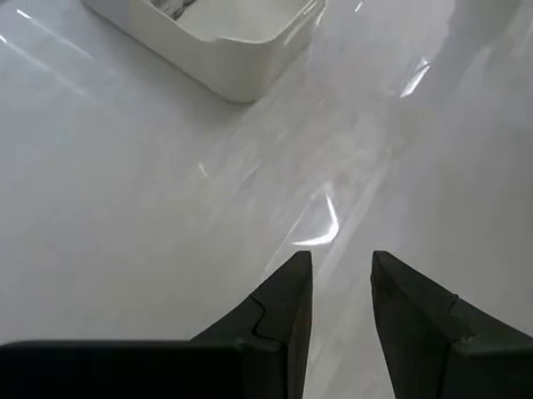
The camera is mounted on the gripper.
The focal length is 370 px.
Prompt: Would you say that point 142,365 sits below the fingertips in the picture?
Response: yes

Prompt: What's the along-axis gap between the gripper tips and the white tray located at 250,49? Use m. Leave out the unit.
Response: 0.144

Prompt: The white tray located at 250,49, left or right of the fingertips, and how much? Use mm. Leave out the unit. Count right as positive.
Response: -48

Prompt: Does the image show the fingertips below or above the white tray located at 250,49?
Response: below

